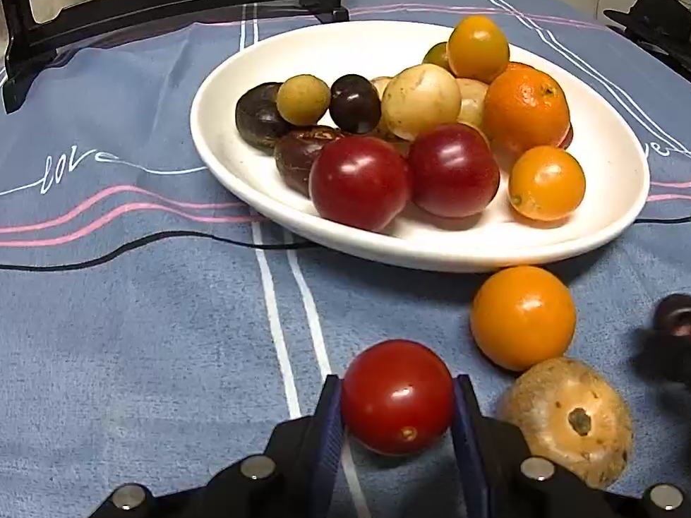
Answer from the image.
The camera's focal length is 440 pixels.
**Planning a pinch grasp on the round red fruit at <397, 389>: how wide is it? No need to be exact.**
29 mm

**So how far away from us is the orange fruit at <522, 313> in this picture? No need to be exact.**
135 mm

**Give the depth of the round red fruit at <397, 389> relative to the camera. No need to be exact.**
104 mm

